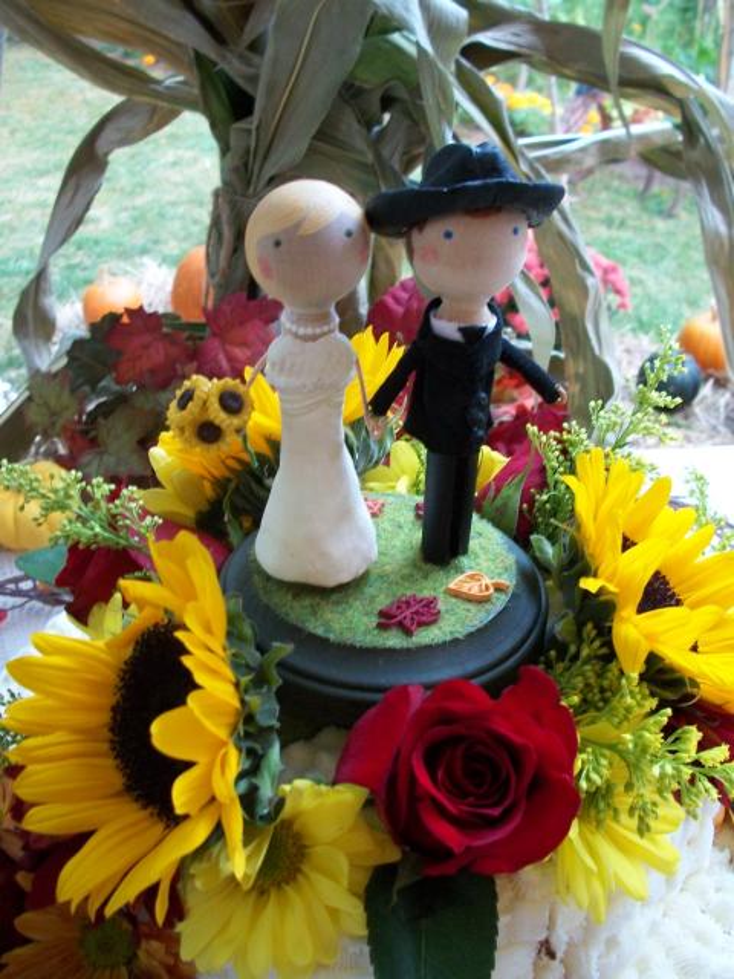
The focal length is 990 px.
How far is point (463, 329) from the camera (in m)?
0.287
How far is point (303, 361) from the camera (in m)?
0.285
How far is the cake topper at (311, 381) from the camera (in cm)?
30.5
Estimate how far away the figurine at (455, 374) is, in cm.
30.9
